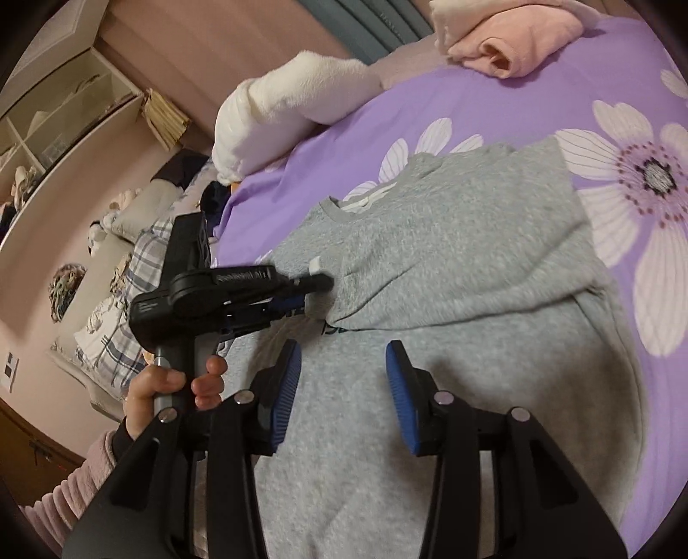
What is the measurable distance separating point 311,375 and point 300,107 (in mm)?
414

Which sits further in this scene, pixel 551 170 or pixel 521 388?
pixel 551 170

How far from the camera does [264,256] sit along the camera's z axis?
0.464 m

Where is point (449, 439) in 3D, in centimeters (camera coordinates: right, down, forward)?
(2.9, 4.4, 6.0)

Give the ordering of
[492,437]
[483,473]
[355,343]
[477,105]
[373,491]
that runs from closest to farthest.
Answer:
1. [492,437]
2. [483,473]
3. [373,491]
4. [355,343]
5. [477,105]

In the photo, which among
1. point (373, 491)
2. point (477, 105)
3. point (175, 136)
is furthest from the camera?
point (175, 136)

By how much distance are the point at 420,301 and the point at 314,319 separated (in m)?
0.121

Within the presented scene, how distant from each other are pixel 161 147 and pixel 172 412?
1.958 meters

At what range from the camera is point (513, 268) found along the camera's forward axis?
129 mm

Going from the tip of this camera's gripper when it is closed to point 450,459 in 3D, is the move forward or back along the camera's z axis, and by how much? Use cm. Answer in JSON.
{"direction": "back", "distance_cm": 7.7}

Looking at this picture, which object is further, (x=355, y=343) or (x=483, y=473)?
(x=355, y=343)

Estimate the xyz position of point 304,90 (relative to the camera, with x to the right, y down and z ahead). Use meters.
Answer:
(-0.066, -0.310, 0.343)

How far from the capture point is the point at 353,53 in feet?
2.776

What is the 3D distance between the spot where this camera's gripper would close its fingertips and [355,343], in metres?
0.080

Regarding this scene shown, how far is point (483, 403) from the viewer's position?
0.115m

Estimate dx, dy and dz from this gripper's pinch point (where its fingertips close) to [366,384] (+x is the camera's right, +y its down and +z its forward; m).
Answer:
(0.014, 0.036, 0.046)

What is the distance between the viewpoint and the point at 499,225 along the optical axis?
16.6 cm

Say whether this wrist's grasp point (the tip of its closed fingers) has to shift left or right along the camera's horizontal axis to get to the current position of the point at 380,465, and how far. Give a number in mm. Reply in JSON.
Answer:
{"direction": "right", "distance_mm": 20}

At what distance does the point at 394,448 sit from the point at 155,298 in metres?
0.186

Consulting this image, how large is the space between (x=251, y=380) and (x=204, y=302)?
14.0cm

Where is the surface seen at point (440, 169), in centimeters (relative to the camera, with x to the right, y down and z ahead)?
(10.8, -12.7, 26.8)

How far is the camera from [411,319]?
0.179 m

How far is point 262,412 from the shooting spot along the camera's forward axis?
0.247 feet

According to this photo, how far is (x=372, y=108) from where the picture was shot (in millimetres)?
381

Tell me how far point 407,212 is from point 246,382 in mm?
255

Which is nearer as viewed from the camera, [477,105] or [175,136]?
[477,105]

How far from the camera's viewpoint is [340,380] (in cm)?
19.3
